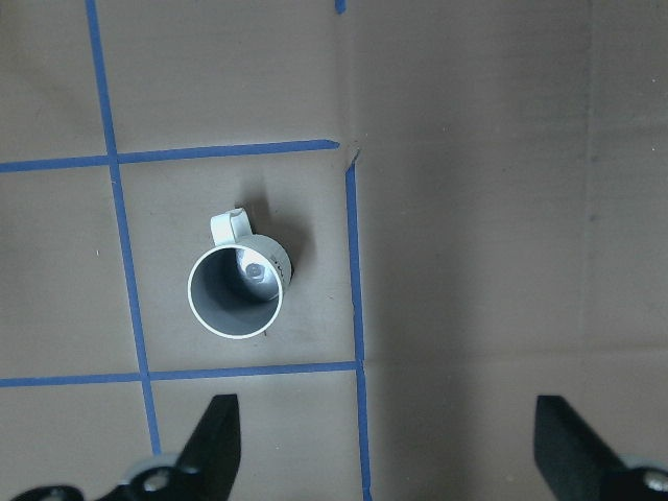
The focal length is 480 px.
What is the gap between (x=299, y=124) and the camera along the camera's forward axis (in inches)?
18.93

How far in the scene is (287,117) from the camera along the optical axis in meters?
0.480

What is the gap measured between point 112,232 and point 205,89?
177 millimetres

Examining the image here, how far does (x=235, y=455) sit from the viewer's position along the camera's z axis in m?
0.143

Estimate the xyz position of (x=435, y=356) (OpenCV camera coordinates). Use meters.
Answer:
(0.107, 0.113, 0.524)

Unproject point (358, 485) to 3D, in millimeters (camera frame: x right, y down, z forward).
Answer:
(25, 268, 556)

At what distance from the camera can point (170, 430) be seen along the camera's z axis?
54.7 cm

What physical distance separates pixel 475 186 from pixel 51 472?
57.5cm

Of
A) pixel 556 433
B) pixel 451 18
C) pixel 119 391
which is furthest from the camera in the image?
pixel 119 391

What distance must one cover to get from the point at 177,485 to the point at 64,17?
1.671 feet

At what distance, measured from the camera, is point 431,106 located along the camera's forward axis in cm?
47.5

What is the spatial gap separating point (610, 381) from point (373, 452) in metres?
0.271

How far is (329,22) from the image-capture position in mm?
462

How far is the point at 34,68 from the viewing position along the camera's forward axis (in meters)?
0.474

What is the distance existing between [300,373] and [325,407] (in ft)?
0.160

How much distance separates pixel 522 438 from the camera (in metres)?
0.541

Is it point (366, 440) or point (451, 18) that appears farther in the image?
point (366, 440)

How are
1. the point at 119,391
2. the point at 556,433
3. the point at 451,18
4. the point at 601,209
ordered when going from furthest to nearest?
the point at 119,391 → the point at 601,209 → the point at 451,18 → the point at 556,433

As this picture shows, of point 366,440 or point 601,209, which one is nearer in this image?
point 601,209

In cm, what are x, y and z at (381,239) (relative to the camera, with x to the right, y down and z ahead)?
(4.6, -1.3, 50.1)

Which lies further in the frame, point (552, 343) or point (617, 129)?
point (552, 343)

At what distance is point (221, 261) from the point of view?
48.3 centimetres

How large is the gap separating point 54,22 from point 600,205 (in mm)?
568
